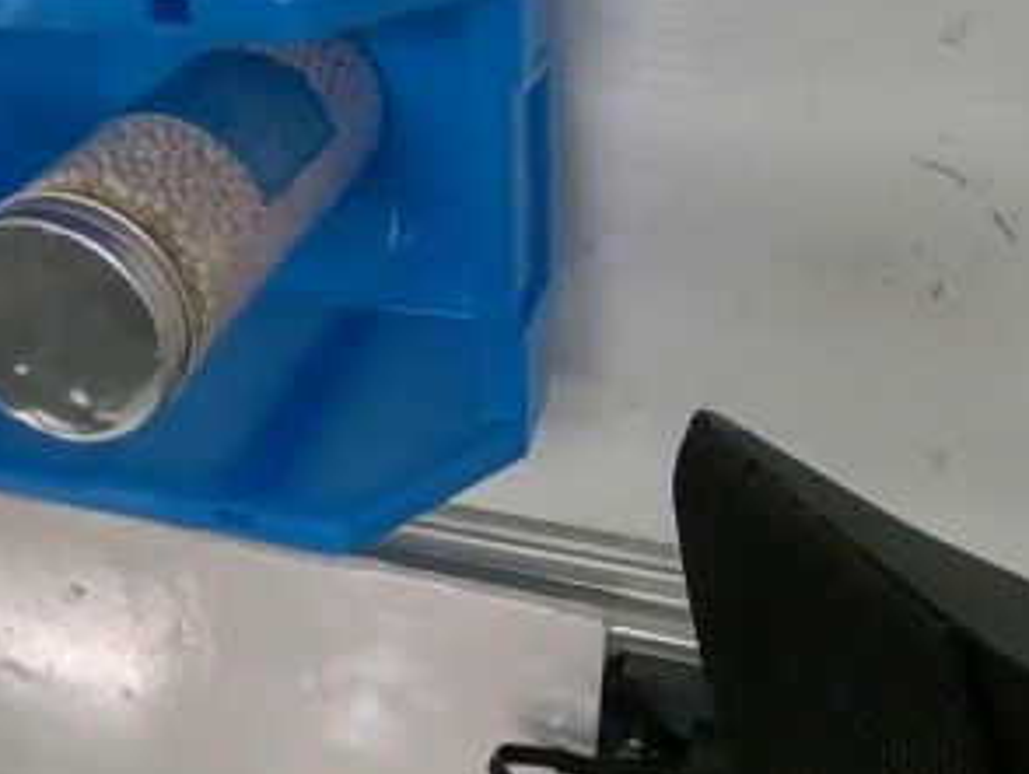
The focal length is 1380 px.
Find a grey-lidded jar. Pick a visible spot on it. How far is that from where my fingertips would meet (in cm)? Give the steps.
Where the fingertips would meet: pixel (264, 436), depth: about 14.9 cm
Grey-lidded jar: pixel (92, 288), depth: about 29.7 cm
Forward = object depth - fingertip depth = 29.7 - 14.9 = 14.8 cm
Right of the fingertips: about -4.3 cm
Down from the fingertips: about -1.5 cm
Distance = sqrt(forward^2 + right^2 + down^2) = sqrt(14.8^2 + (-4.3)^2 + (-1.5)^2) = 15.5 cm
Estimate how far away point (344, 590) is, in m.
0.516
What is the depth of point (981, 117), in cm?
36.1
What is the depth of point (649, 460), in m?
0.447
